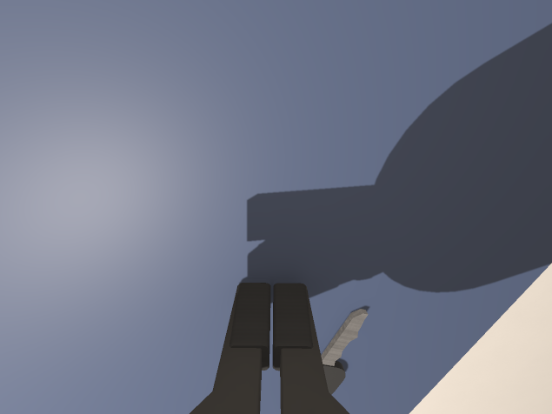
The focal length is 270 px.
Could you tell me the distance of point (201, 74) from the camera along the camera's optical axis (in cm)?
6.1

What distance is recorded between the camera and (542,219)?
0.093 m

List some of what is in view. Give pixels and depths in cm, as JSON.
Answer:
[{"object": "key", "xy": [337, 346], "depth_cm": 10.6}]

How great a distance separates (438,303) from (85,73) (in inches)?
5.22

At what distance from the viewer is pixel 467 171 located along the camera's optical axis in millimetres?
81

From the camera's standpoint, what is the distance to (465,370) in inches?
5.18

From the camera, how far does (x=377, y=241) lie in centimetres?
8.8

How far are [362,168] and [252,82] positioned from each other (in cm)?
3.7

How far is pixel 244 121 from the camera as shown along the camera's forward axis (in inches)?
2.61

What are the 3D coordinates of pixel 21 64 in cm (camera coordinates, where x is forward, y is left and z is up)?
(5.6, 5.2, 2.9)

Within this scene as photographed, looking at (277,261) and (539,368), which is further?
(539,368)

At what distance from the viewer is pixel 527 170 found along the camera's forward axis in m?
0.083

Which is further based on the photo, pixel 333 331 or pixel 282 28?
pixel 333 331

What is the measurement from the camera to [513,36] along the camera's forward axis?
65 millimetres

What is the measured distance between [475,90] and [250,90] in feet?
0.190

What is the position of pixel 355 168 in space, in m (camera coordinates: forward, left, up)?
(0.076, -0.022, 0.011)

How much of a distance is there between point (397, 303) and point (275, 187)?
6.9cm

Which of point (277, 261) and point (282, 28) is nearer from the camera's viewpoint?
point (282, 28)
